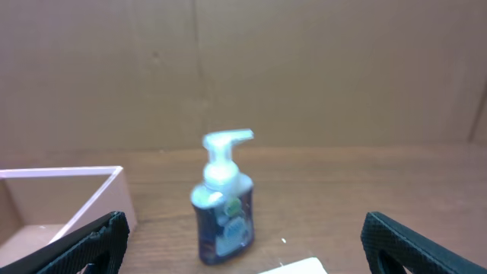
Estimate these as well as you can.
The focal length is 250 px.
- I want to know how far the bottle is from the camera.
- 280 mm
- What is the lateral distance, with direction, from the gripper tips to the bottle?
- 22 mm left
